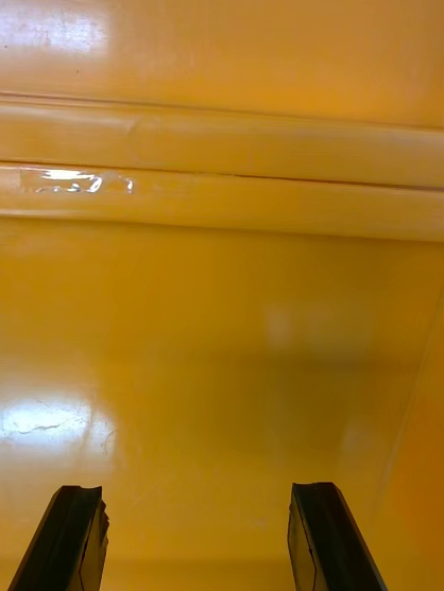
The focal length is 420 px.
Operator: Going by depth from the camera, is the bare yellow bin floor at (212, 346) the nearer one relative to the point at (143, 574)?
Robot: Yes
Operator: Is it the case that the point at (49, 335) is closer to the camera than the point at (68, 57)?
Robot: No
Operator: Give the depth of the point at (397, 81) relative to the camera.
Robot: About 17.2 cm
Operator: I want to know how far the point at (283, 16) is from the camera.
Robot: About 16.0 cm
Operator: is the point at (362, 102) further away than 30 cm from cam
Robot: No
